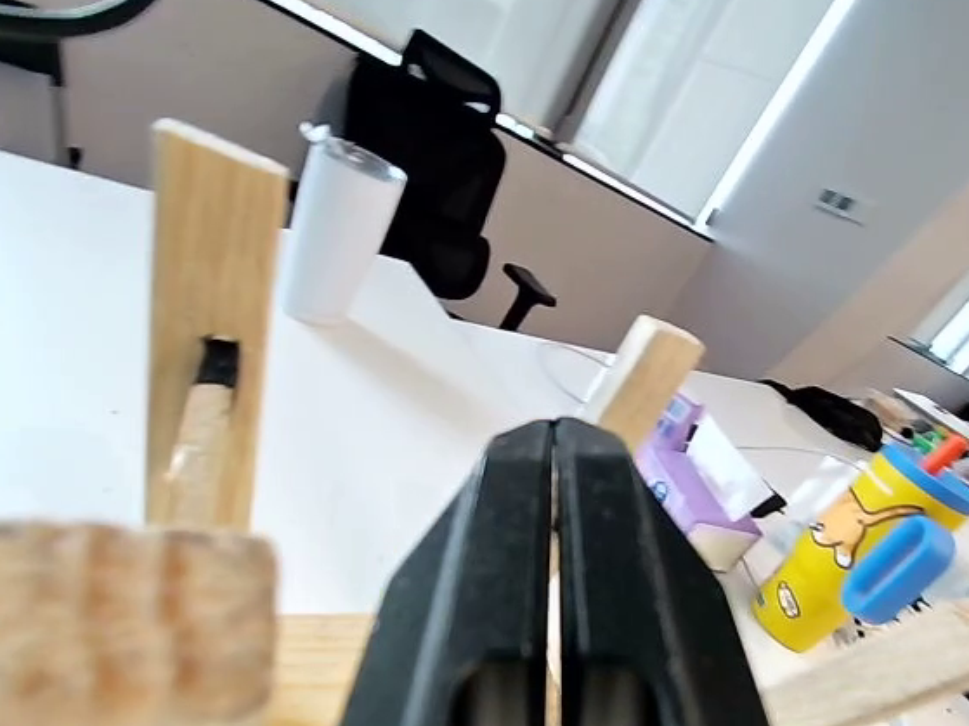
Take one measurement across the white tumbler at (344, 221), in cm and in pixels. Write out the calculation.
True span ≈ 17.8 cm
Edges: (330, 324), (356, 146)
Span in the image = √((356 - 330)² + (324 - 146)²) = 180 px
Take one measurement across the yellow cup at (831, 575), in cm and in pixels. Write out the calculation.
True span ≈ 19.9 cm
Edges: (772, 635), (932, 476)
Span in the image = √((932 - 772)² + (635 - 476)²) = 226 px
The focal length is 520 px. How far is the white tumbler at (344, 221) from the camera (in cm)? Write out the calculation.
Distance from the camera = focal length · true span / span in the image = 520 · 17.8 / 180 = 51.4 cm
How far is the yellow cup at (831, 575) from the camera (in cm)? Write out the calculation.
Distance from the camera = focal length · true span / span in the image = 520 · 19.9 / 226 = 45.8 cm
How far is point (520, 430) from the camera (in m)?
0.089
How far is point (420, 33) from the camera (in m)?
1.311
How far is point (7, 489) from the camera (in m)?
0.272
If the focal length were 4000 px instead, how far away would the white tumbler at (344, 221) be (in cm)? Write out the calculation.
Distance from the camera = focal length · true span / span in the image = 4000 · 17.8 / 180 = 395.6 cm
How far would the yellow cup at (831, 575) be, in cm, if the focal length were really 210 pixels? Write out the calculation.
Distance from the camera = focal length · true span / span in the image = 210 · 19.9 / 226 = 18.5 cm
